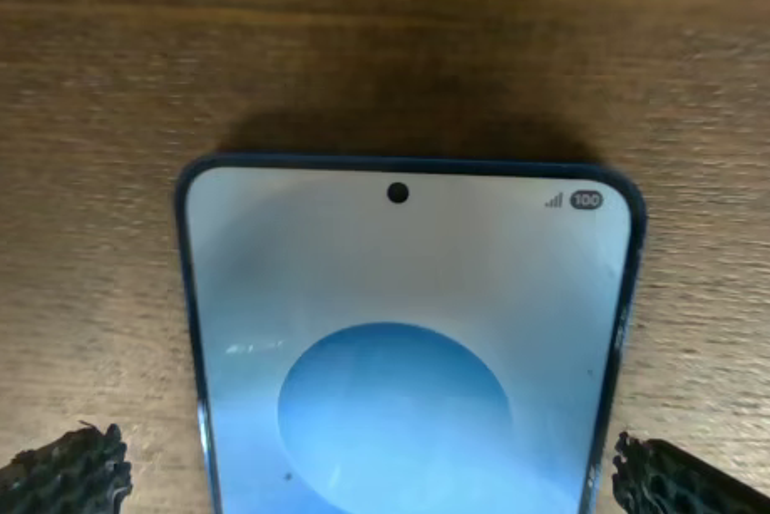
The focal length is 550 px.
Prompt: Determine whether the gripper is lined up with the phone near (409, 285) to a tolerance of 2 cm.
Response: no

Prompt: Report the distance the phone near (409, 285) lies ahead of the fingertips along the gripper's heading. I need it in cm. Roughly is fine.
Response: 1 cm

